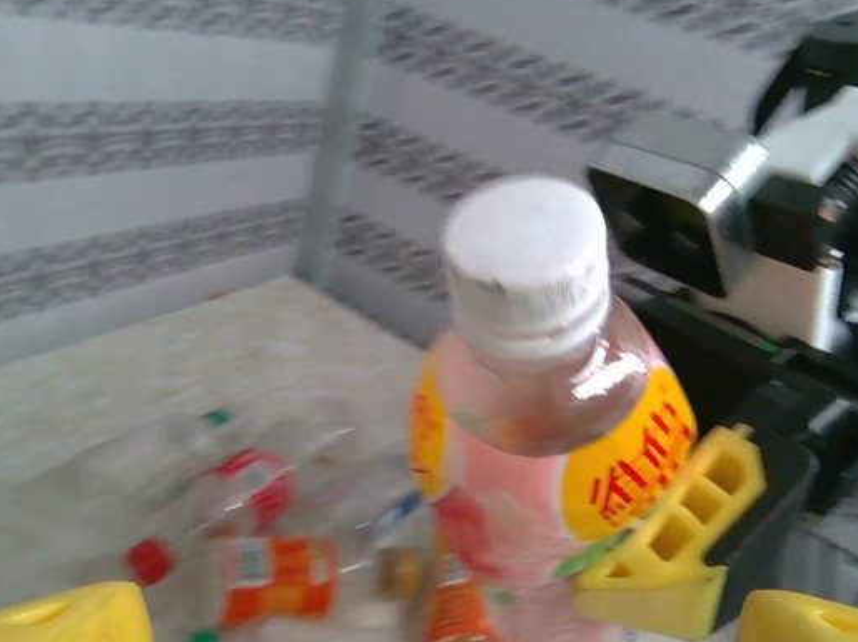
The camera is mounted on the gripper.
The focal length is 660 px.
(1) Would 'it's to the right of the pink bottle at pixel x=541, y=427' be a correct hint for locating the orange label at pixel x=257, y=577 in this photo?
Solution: No
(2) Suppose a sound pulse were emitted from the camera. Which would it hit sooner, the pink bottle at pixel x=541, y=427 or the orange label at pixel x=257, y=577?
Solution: The pink bottle
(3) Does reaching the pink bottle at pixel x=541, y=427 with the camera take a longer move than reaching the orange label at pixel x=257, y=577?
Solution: No
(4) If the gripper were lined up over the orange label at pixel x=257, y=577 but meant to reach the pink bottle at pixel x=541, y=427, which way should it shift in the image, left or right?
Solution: Right
